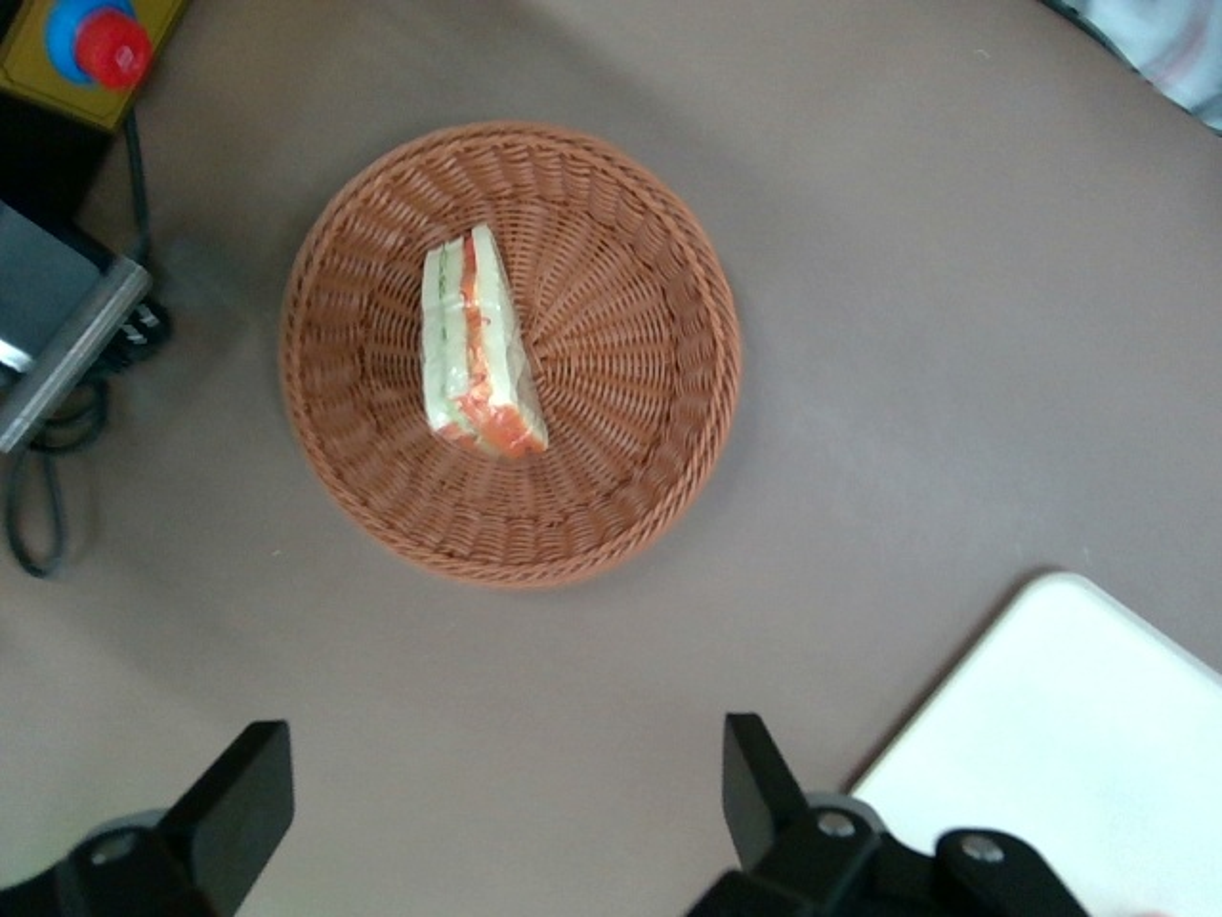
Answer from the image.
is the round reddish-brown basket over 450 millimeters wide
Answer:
nope
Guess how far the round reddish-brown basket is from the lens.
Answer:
approx. 510 millimeters
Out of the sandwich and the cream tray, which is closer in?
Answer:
the sandwich
